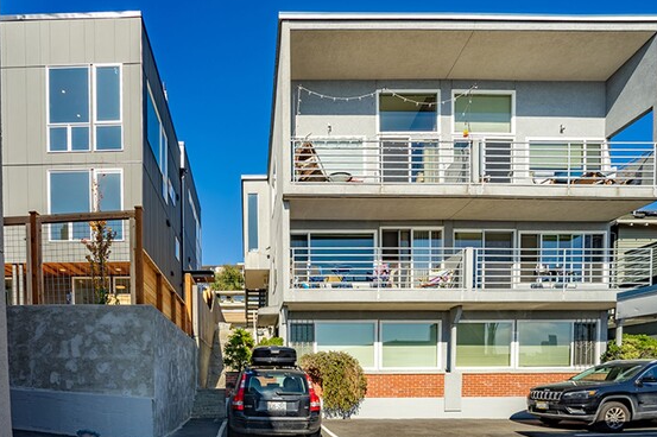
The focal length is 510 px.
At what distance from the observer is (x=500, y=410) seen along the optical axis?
12.9 m

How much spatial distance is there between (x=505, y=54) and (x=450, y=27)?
6.17 feet

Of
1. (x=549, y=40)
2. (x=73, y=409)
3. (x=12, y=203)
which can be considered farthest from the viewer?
(x=12, y=203)

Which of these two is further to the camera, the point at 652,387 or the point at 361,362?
the point at 361,362

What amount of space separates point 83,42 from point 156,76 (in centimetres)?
307

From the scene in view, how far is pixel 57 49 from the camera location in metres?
16.0

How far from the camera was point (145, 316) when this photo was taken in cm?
784

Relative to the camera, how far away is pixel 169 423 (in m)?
9.20

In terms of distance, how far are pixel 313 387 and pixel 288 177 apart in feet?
17.1

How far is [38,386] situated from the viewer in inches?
301

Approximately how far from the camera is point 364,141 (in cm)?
1240

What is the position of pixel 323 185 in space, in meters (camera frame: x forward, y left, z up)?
(12.41, 0.11, 0.80)

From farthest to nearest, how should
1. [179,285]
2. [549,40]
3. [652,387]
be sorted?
[179,285] > [549,40] > [652,387]

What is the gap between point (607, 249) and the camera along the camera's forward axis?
1355 centimetres

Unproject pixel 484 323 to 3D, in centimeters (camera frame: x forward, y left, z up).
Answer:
(1370, -426, -288)

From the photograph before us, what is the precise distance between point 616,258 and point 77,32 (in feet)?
57.8

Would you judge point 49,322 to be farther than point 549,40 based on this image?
No

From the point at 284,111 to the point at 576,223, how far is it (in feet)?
28.9

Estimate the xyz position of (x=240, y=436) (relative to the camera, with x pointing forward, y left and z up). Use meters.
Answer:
(9.20, 1.59, -3.95)

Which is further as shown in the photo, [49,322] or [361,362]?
[361,362]

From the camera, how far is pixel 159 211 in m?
18.9

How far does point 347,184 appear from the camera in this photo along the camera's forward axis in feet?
40.7

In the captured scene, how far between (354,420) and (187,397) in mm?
4049
